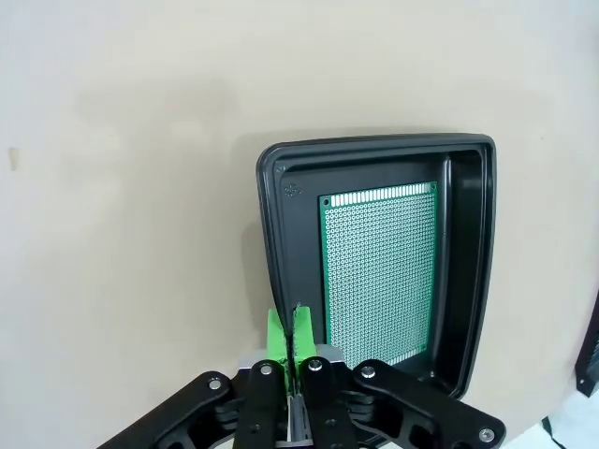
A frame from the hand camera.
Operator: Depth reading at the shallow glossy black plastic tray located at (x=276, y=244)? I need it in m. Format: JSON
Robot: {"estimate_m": 0.127}
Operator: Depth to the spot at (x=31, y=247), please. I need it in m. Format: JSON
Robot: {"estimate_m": 0.139}
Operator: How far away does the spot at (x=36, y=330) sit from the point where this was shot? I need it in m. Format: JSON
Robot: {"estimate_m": 0.149}
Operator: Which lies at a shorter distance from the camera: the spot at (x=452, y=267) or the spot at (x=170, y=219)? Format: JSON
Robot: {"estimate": "spot at (x=170, y=219)"}
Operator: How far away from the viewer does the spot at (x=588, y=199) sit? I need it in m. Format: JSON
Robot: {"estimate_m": 0.247}
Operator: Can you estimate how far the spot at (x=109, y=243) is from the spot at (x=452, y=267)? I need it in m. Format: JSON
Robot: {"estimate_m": 0.191}
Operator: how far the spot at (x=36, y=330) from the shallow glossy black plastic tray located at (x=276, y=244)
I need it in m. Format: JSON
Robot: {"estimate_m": 0.155}
